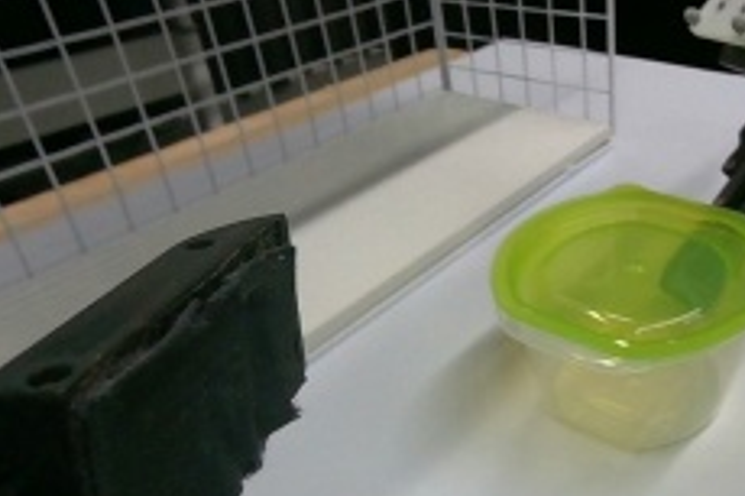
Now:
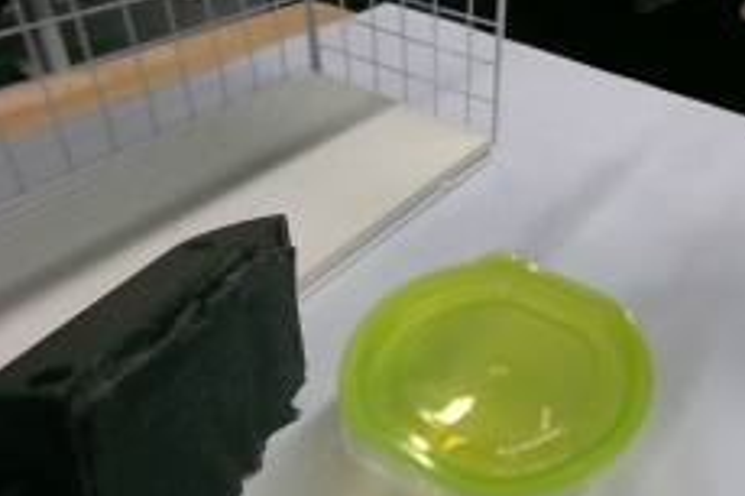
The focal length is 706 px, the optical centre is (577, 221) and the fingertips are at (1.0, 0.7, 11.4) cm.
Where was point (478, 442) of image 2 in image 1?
[620, 322]
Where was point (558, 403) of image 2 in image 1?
[693, 290]
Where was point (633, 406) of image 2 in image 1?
out of view
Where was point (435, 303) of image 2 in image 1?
[574, 225]
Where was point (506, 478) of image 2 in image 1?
[650, 342]
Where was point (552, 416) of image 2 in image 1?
[688, 300]
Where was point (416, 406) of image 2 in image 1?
[562, 298]
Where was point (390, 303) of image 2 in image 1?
[532, 226]
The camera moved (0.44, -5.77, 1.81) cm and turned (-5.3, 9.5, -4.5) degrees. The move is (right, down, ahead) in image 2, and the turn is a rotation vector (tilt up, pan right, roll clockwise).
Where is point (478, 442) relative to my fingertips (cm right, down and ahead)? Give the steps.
Same point in image 1: (620, 322)
Lens distortion: small
Corrected for the turn = (620, 322) rotated by (5.3, -9.5, 4.5) degrees = (497, 255)
Disparity in y = 255 - 442 = -187 px
Pixels from centre = 255 - 221 = 34 px
Depth = (focal length * move down - pixels from centre * move ahead) / disparity = (706 * (-5.77) - 34 * 1.81) / (-187) = (-4073.62 - 61.54) / (-187) = -4135.16 / (-187) = 22.1 cm
Right of the camera = (x - centre x) * depth / focal length = (478 - 577) * 22.1 / 706 = -3.1 cm
Down from the camera = (y - centre y) * depth / focal length = (442 - 221) * 22.1 / 706 = 6.9 cm
Offset = (right, down, depth) - fingertips = (-3.1, 6.9, 22.1) - (1.0, 0.7, 11.4) = (-4.1, 6.2, 10.7) cm
Would closing now pinch that exact spot? no
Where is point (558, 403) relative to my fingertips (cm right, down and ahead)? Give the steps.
Same point in image 1: (693, 290)
Lens distortion: small
Corrected for the turn = (693, 290) rotated by (5.3, -9.5, 4.5) degrees = (572, 228)
Disparity in y = 228 - 403 = -175 px
Pixels from centre = 228 - 221 = 7 px
Depth = (focal length * move down - pixels from centre * move ahead) / disparity = (706 * (-5.77) - 7 * 1.81) / (-175) = (-4073.62 - 12.67) / (-175) = -4086.29 / (-175) = 23.4 cm
Right of the camera = (x - centre x) * depth / focal length = (558 - 577) * 23.4 / 706 = -0.6 cm
Down from the camera = (y - centre y) * depth / focal length = (403 - 221) * 23.4 / 706 = 6.0 cm
Offset = (right, down, depth) - fingertips = (-0.6, 6.0, 23.4) - (1.0, 0.7, 11.4) = (-1.6, 5.3, 12.0) cm
Would closing now pinch that exact spot? no
